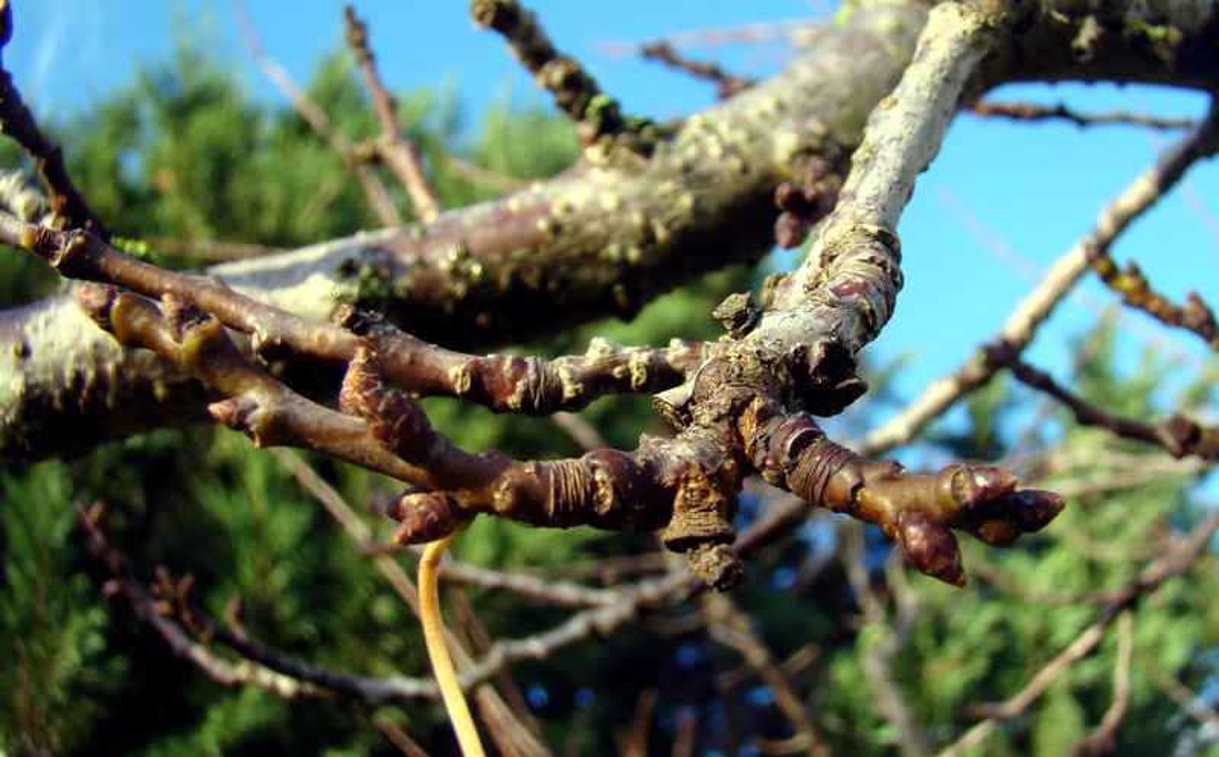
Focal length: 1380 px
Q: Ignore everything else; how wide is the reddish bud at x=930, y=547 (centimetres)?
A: It measures about 0.7 centimetres.
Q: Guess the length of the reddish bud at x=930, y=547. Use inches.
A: Around 0.5 inches long.
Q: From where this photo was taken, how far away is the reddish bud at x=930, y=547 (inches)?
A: Depth: 6.8 inches.
